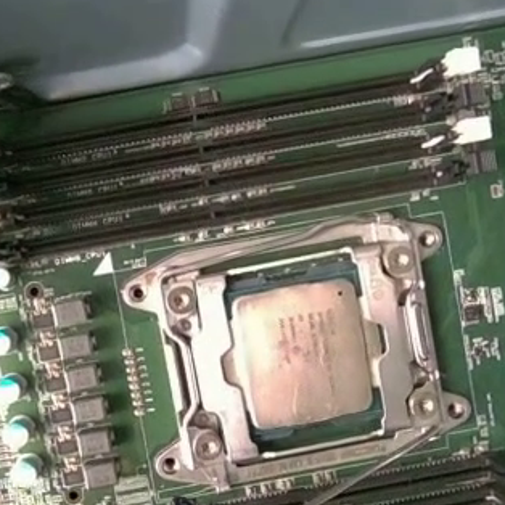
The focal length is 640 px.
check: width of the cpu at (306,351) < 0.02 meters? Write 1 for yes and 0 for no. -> 0
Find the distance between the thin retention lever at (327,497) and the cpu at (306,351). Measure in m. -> Approximately 0.049 meters.
